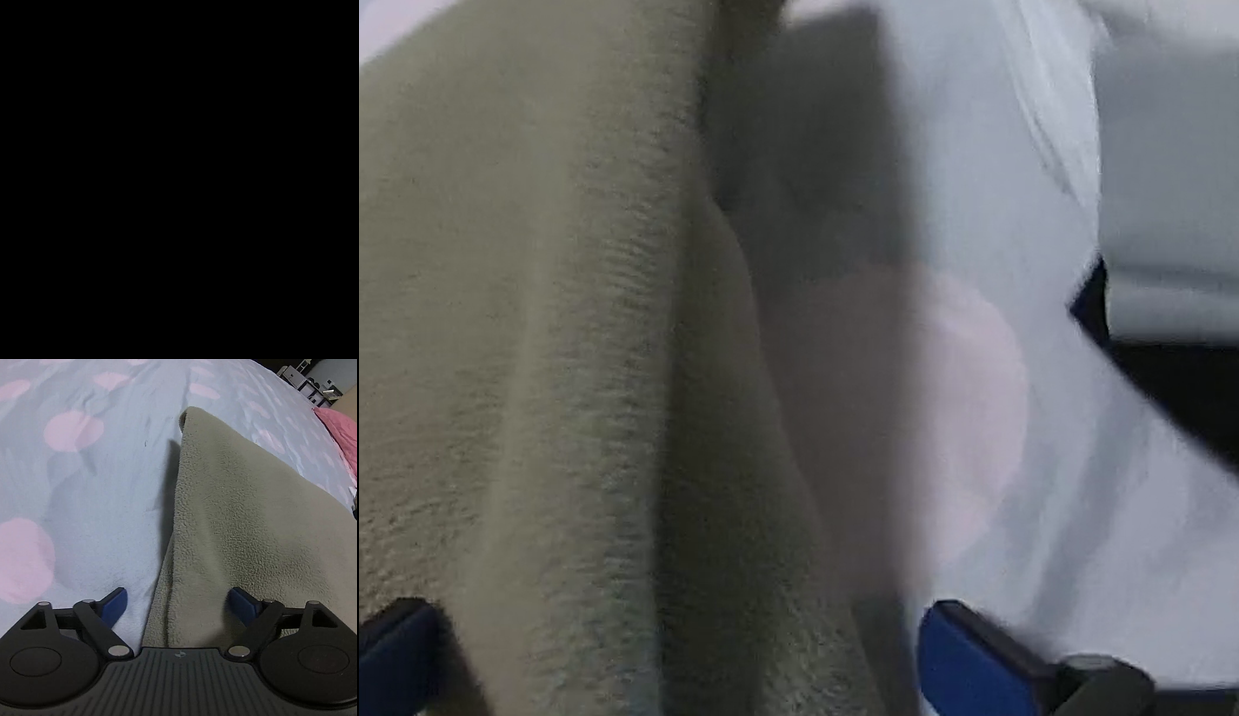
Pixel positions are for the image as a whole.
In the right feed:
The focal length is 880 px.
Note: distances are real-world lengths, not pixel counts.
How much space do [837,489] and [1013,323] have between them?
0.05m

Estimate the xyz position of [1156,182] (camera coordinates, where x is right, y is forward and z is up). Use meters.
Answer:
(0.058, 0.134, 0.028)

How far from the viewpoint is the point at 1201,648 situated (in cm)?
15.0

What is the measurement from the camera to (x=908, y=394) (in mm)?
190

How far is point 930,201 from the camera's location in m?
0.20

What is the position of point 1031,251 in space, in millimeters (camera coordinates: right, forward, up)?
(52, 191, 24)

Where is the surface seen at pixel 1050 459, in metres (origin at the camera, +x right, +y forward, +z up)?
(0.051, 0.175, -0.020)

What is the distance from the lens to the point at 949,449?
0.18 meters

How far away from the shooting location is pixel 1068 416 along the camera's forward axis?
0.578 feet

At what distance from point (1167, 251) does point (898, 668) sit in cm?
9.4

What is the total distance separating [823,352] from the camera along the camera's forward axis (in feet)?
0.66

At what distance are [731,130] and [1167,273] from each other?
0.13m

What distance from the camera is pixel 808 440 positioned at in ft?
0.63

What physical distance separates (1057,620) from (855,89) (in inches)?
5.43

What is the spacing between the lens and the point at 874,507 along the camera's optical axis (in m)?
0.18

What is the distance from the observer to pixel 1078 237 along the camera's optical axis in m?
0.19

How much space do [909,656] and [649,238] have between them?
0.309 feet
